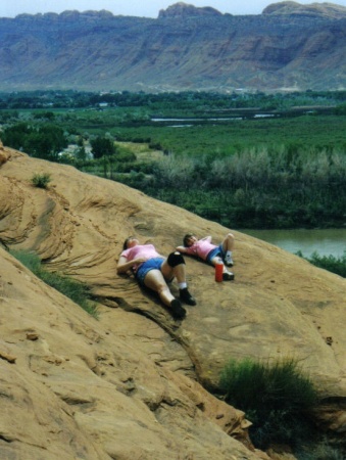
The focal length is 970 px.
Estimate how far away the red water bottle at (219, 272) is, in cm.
1150.8
